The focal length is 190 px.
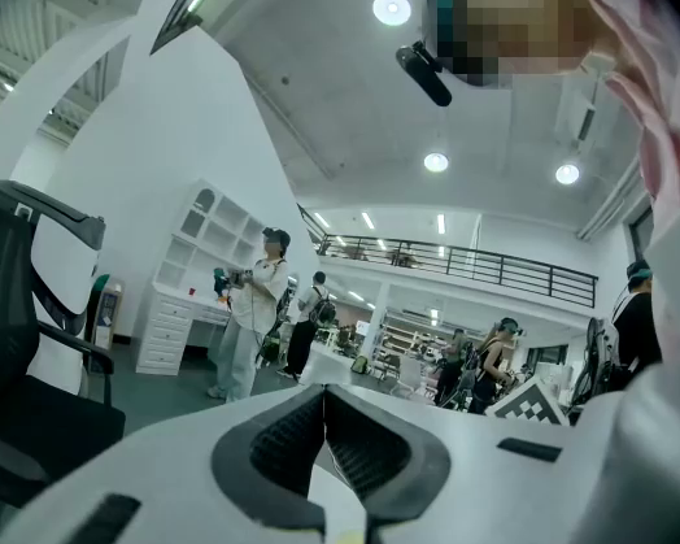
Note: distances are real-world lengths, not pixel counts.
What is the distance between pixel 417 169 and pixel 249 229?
5.174 metres

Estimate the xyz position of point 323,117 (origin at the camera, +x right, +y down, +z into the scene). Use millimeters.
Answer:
(-365, -4294, 4723)

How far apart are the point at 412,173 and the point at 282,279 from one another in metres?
5.569

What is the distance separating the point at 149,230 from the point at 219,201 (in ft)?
2.535

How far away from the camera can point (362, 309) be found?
6326mm

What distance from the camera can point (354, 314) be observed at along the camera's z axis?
6.336 meters

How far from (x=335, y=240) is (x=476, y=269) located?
418.4 cm

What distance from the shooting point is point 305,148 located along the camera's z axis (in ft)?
18.339

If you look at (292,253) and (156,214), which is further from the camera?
(292,253)

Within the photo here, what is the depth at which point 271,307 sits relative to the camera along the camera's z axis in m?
1.455

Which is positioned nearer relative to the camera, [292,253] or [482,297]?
[292,253]

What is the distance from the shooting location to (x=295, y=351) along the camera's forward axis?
105.04 inches

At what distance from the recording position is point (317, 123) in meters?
4.968

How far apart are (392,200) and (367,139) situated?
1.879m

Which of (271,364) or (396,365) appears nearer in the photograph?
(271,364)

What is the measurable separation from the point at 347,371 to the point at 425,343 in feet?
6.358

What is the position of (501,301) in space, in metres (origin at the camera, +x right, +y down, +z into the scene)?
(3.374, 0.551, 3.479)

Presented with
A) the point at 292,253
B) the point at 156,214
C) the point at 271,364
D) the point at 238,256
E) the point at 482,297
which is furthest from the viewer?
the point at 482,297

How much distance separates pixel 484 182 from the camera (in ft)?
14.878

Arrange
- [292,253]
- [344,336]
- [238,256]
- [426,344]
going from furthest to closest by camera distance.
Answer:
[344,336] → [426,344] → [292,253] → [238,256]

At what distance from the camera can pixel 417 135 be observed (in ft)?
14.351

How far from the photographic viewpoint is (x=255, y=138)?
86.22 inches

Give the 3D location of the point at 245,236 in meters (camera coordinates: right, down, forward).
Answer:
(-1.152, -0.450, 2.253)
